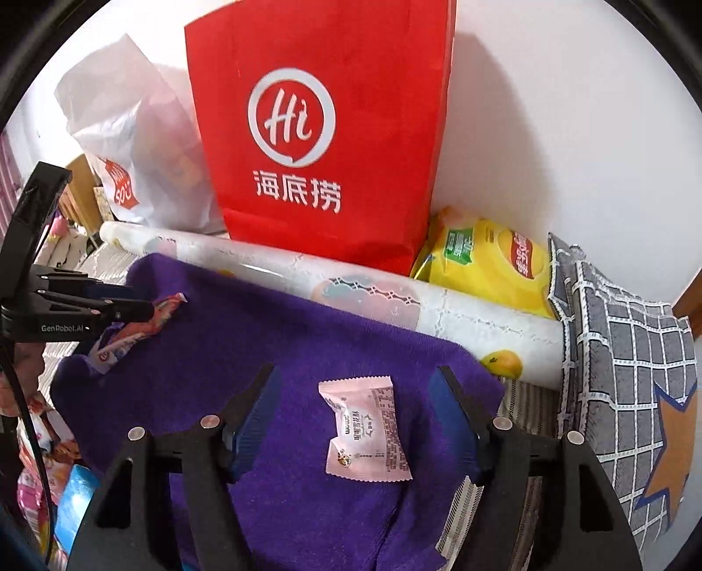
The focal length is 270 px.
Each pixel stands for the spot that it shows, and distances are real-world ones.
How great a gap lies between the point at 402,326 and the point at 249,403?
0.435 feet

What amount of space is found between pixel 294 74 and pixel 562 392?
1.012 ft

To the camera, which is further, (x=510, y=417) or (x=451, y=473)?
(x=510, y=417)

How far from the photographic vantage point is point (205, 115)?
180 millimetres

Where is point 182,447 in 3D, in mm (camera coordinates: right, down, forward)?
(-50, 42, 56)

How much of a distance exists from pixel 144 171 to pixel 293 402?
304mm

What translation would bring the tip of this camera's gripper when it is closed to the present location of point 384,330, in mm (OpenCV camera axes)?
(18, -14, 62)

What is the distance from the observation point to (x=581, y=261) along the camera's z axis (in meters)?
0.16

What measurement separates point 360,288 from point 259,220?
13.7 centimetres

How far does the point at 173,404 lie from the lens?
168mm

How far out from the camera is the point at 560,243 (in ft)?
0.77

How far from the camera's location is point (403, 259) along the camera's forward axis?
9.01 inches

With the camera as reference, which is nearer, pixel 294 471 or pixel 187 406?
pixel 294 471

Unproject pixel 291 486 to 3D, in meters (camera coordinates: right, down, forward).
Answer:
(-0.042, 0.120, 0.140)

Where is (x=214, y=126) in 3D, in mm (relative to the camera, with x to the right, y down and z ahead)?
(-133, -162, 189)

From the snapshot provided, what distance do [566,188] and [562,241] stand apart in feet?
0.20

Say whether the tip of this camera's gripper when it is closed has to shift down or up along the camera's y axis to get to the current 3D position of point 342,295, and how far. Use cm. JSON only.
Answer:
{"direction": "up", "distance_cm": 3.9}

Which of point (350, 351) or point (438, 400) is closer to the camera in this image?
point (438, 400)

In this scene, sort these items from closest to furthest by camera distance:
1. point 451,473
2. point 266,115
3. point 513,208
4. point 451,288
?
point 451,473 → point 266,115 → point 451,288 → point 513,208

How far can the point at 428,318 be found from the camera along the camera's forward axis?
19.3 cm

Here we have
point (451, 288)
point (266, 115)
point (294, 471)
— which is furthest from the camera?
point (451, 288)

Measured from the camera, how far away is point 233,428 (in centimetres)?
6.6

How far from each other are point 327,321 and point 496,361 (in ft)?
0.44

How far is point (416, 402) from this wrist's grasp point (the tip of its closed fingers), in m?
0.07

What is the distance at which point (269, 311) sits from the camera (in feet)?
0.70

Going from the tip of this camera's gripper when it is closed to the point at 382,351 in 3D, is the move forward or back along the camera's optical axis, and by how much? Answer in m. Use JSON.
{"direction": "forward", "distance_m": 0.063}

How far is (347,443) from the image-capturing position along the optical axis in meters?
0.15
